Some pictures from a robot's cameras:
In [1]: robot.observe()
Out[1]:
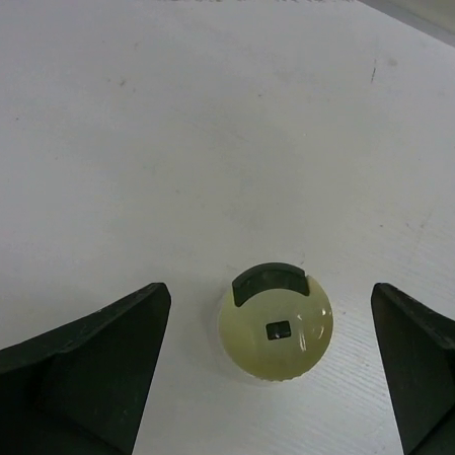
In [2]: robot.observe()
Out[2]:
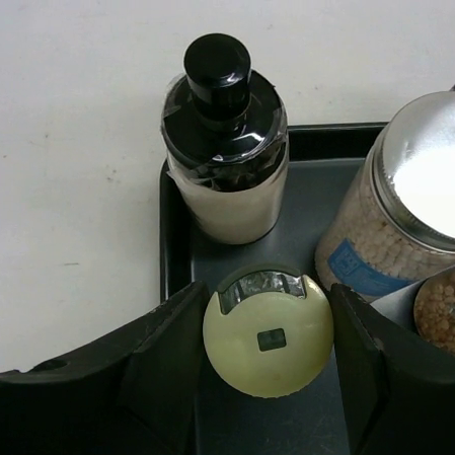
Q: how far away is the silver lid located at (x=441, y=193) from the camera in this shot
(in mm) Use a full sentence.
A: In this image, the depth of the silver lid located at (x=441, y=193) is roughly 131 millimeters.
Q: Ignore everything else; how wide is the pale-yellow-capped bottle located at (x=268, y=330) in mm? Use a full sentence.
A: The span of the pale-yellow-capped bottle located at (x=268, y=330) from edge to edge is 47 millimeters.
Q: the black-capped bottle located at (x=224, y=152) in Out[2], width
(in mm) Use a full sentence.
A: To grasp the black-capped bottle located at (x=224, y=152) in Out[2], the gripper must open about 56 millimeters.
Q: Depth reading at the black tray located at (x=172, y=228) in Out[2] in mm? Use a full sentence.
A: The black tray located at (x=172, y=228) in Out[2] sits 256 millimeters from the camera.
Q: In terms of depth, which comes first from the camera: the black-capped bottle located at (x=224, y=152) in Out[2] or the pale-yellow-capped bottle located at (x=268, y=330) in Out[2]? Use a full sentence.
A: Of the black-capped bottle located at (x=224, y=152) in Out[2] and the pale-yellow-capped bottle located at (x=268, y=330) in Out[2], the one in front from the camera's view is the pale-yellow-capped bottle.
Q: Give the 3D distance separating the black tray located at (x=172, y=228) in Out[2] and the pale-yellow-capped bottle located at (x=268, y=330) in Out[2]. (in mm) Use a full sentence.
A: The Euclidean distance from the black tray located at (x=172, y=228) in Out[2] to the pale-yellow-capped bottle located at (x=268, y=330) in Out[2] measures 140 millimeters.
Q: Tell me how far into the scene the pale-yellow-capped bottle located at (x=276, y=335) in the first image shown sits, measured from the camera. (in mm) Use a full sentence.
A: The distance between the lens and the pale-yellow-capped bottle located at (x=276, y=335) in the first image shown is 156 millimeters.
